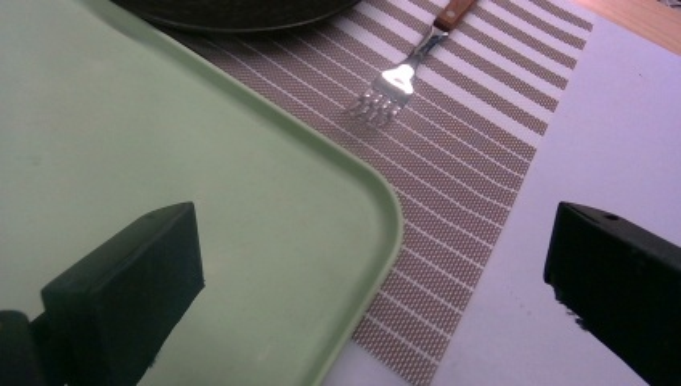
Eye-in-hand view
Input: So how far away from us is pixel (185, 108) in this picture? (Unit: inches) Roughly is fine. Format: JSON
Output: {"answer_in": 7}
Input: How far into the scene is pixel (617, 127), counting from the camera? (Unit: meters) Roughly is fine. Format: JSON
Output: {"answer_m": 0.23}
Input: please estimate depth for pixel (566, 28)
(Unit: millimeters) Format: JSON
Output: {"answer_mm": 259}
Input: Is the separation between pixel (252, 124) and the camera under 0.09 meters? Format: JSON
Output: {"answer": false}
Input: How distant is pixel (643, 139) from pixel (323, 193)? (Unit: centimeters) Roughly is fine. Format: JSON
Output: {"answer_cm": 22}
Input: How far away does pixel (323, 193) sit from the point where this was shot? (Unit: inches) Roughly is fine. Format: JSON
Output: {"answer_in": 7}
